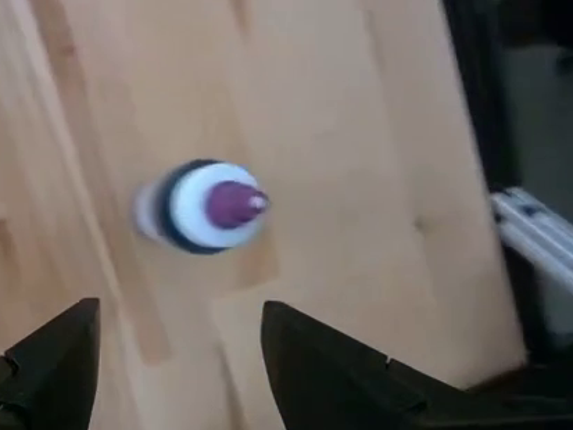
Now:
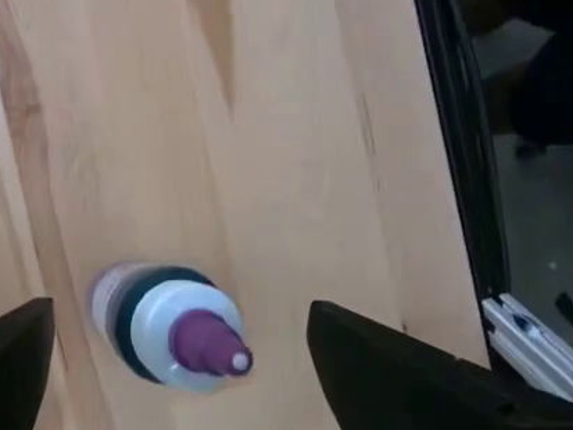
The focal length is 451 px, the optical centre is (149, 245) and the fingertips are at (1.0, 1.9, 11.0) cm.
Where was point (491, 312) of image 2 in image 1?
[501, 205]
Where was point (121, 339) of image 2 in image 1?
[164, 219]
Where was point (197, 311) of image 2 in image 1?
[222, 183]
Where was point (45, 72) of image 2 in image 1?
[75, 16]
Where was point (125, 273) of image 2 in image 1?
[160, 178]
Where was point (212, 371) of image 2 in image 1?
[240, 219]
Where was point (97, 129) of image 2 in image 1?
[126, 62]
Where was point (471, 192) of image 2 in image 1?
[481, 99]
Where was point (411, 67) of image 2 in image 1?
out of view
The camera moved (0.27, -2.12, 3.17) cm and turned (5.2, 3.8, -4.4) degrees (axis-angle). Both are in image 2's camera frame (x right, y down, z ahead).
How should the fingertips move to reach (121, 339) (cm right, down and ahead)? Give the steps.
Match in image 1: (164, 219)
Lens distortion: small
Corrected for the turn = (164, 219) rotated by (-5.2, -3.8, 4.4) degrees = (134, 260)
Parallax in y = 260 - 339 = -79 px
Pixels from centre = 260 - 245 = 15 px
Depth = (focal length * move down - pixels from centre * move ahead) / parallax = (451 * (-2.12) - 15 * 3.17) / (-79) = (-956.12 - 47.55) / (-79) = -1003.67 / (-79) = 12.7 cm
Right of the camera = (x - centre x) * depth / focal length = (121 - 149) * 12.7 / 451 = -0.8 cm
Down from the camera = (y - centre y) * depth / focal length = (339 - 245) * 12.7 / 451 = 2.6 cm
From the fingertips = (right, down, depth) - fingertips = (-0.8, 2.6, 12.7) - (1.0, 1.9, 11.0) = (-1.8, 0.7, 1.7) cm
Would the fingertips close on that exact spot? maybe
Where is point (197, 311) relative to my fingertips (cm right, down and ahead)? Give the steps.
Match in image 1: (222, 183)
Lens distortion: small
Corrected for the turn = (222, 183) rotated by (-5.2, -3.8, 4.4) degrees = (194, 229)
Parallax in y = 229 - 311 = -82 px
Pixels from centre = 229 - 245 = -16 px
Depth = (focal length * move down - pixels from centre * move ahead) / parallax = (451 * (-2.12) - (-16) * 3.17) / (-82) = (-956.12 - (-50.72)) / (-82) = -905.4 / (-82) = 11.0 cm
Right of the camera = (x - centre x) * depth / focal length = (197 - 149) * 11.0 / 451 = 1.2 cm
Down from the camera = (y - centre y) * depth / focal length = (311 - 245) * 11.0 / 451 = 1.6 cm
From the fingertips = (right, down, depth) - fingertips = (1.2, 1.6, 11.0) - (1.0, 1.9, 11.0) = (0.2, -0.3, 0.0) cm
Would the fingertips close on that exact spot? yes
